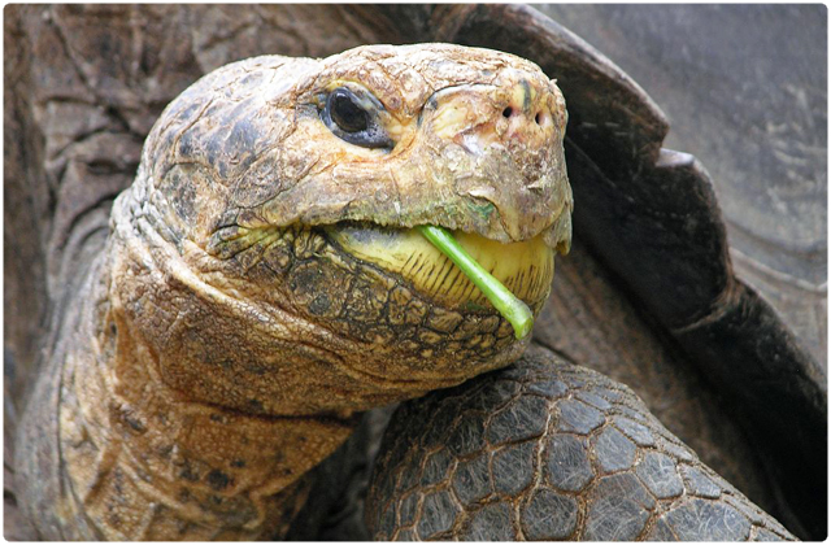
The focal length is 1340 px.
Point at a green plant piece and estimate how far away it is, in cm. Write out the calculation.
Position in the image: (482, 280)
Endpoints: (418, 226), (530, 328)
Apparent span = √((530 - 418)² + (328 - 226)²) = 151 px
Actual span ≈ 4.3 cm
Distance from the camera = focal length × actual span / apparent span = 1340 × 4.3 / 151 = 38.2 cm
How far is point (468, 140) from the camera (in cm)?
37.9
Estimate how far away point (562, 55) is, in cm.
47.5
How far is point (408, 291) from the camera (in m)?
0.387
